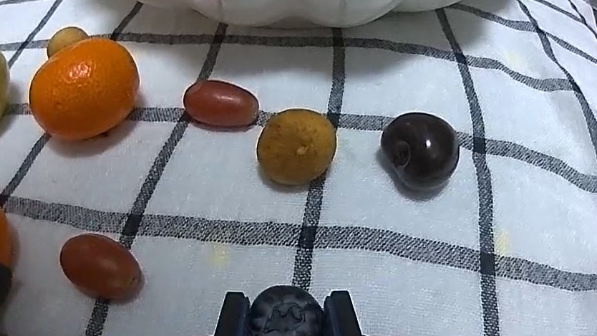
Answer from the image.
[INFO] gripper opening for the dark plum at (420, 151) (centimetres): 2.6
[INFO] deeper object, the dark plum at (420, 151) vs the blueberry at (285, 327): dark plum
